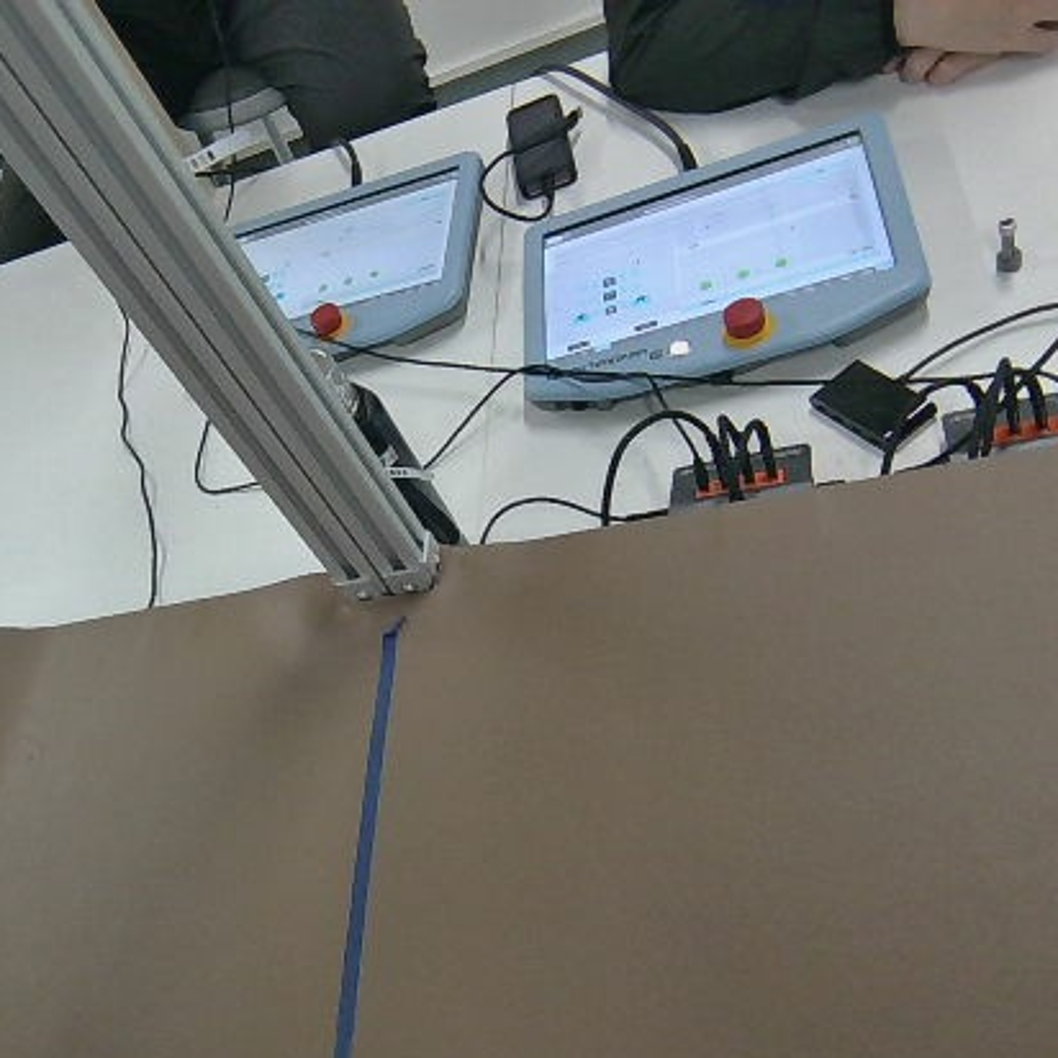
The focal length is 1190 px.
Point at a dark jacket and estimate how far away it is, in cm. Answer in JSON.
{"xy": [681, 52], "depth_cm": 102.8}
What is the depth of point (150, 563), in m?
1.070
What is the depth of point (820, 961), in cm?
54.2
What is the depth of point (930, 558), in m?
0.627
